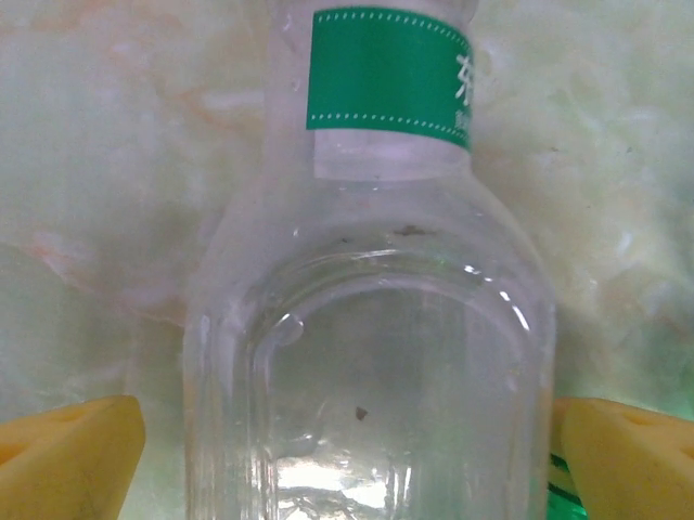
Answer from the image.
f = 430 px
what is distance of the point at (398, 470) to the camera
Answer:
about 4.3 inches
distance camera the point at (104, 326)
Answer:
about 4.1 inches
which is deeper the point at (67, 216) or the point at (321, 102)
Answer:
the point at (67, 216)
Say the depth of the point at (535, 83).
Answer:
about 4.7 inches
Camera distance of the point at (297, 349)?
Answer:
about 4.2 inches
Distance of the point at (50, 104) from camera < 6 inches? Write 1 for yes and 0 for no.
Answer:
1
